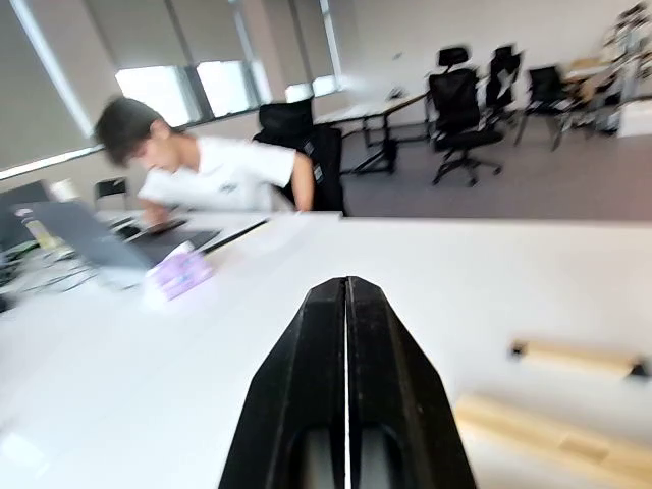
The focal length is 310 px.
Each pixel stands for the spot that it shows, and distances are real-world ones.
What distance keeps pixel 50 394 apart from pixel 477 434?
2.026ft

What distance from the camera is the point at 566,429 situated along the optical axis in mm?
299

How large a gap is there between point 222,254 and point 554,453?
75.5cm

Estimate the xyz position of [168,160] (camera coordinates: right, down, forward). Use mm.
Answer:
(-547, -340, 1012)

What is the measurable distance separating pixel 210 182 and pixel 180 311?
649 mm

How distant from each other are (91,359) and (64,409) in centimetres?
10.5

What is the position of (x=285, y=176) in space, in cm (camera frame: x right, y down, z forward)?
(-18.4, -32.1, 112.6)

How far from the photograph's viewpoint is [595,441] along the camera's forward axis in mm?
267

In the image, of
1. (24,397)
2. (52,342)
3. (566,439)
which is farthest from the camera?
(52,342)

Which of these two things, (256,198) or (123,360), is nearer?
(123,360)

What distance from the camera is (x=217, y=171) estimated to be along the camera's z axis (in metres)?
1.10

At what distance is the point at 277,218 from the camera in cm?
96.1

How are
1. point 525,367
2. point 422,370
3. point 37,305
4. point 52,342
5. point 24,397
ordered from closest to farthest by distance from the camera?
point 422,370 → point 525,367 → point 24,397 → point 52,342 → point 37,305

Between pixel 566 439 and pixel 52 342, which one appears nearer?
pixel 566 439

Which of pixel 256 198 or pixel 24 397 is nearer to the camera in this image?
pixel 24 397

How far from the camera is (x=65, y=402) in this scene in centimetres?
46.5

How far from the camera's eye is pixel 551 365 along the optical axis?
0.36 meters

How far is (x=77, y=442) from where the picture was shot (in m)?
0.40

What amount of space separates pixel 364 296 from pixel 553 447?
305 mm

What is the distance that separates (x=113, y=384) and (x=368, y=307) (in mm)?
561

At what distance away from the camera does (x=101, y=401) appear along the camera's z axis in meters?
0.45

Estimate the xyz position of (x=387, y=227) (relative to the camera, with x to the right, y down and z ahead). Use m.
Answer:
(0.124, -0.089, 0.741)

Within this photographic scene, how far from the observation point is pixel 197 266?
2.251 feet
